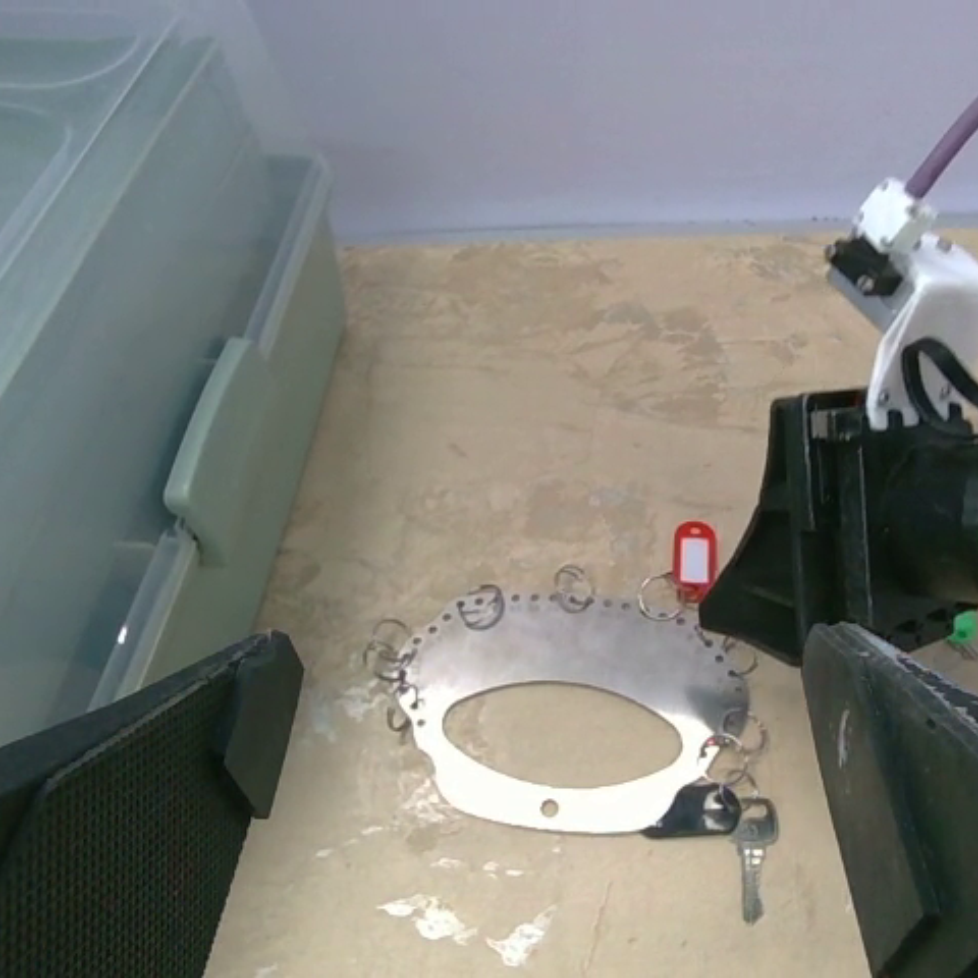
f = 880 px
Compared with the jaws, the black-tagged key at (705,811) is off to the right.
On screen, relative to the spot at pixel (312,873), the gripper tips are higher.
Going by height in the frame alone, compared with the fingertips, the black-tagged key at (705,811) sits lower.
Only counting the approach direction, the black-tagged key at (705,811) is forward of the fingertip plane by 0.08 m.
